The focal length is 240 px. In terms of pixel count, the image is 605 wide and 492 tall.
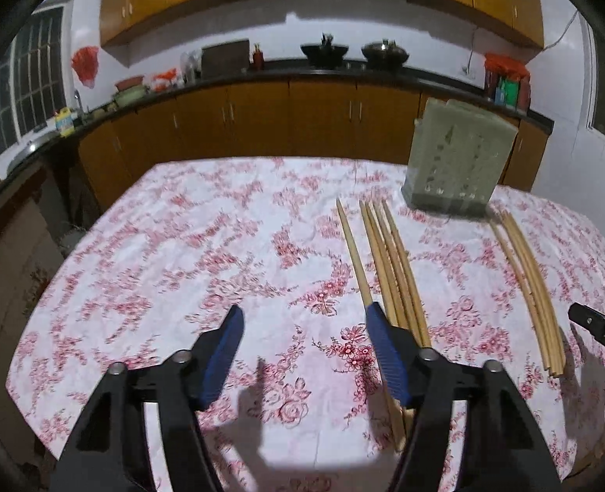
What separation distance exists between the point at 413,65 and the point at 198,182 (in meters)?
1.911

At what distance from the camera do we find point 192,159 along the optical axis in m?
1.512

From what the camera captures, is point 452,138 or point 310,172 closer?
point 452,138

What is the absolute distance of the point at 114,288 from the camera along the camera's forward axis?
19.4cm

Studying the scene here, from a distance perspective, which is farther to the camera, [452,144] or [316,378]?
[452,144]

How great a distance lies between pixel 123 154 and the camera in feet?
4.051

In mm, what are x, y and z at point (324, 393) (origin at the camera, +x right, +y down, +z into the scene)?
(14, 96, 136)

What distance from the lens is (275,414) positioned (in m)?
0.124

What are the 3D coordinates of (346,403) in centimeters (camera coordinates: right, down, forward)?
(2.8, 10.2, 13.0)

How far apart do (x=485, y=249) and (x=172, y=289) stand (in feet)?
1.139

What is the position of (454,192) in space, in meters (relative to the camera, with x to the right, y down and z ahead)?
(0.198, -0.070, 0.263)

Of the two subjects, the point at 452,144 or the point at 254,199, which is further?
the point at 254,199

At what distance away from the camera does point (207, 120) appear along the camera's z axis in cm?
131.1

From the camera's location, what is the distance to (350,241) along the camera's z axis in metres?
0.244

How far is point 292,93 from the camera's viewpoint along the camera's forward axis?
1175 mm

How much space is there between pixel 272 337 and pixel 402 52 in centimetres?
167.2

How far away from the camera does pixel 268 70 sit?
136.9cm

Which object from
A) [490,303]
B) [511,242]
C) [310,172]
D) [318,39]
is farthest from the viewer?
[318,39]

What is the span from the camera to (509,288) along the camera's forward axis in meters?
0.185

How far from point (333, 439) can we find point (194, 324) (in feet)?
0.442

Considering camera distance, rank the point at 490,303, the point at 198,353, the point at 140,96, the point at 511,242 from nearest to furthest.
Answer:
1. the point at 198,353
2. the point at 490,303
3. the point at 511,242
4. the point at 140,96

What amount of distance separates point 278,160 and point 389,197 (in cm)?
20.0

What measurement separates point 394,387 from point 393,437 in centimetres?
8.3
